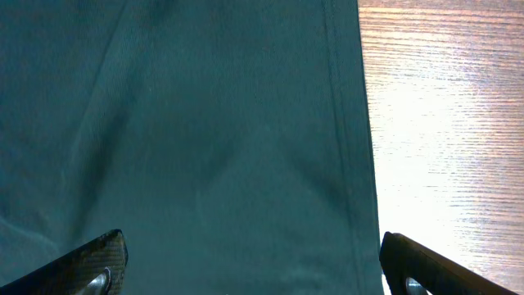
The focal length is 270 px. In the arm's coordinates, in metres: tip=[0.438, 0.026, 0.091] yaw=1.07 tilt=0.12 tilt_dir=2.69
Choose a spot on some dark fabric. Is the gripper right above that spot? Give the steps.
Dark fabric: pixel (184, 123)
Where the gripper would land: (261, 152)
Error right in the image ≈ -0.054 m
Error up in the image ≈ 0.021 m
Image right, in the arm's axes = (cos(yaw), sin(yaw)) = (cos(1.07), sin(1.07)) = (0.480, 0.877)
Image up, in the arm's axes = (-sin(yaw), cos(yaw)) = (-0.877, 0.480)
Move = error right · image right + error up · image up = -0.054 · (0.480, 0.877) + 0.021 · (-0.877, 0.480) = (-0.044, -0.037) m
New position = tip + move = (0.438, 0.026) + (-0.044, -0.037) = (0.394, -0.011) m
Length of the move = √((-0.044)² + (-0.037)²) = 0.057 m
Lined up (within 0.02 m)? 0.057 ≥ 0.02, so no
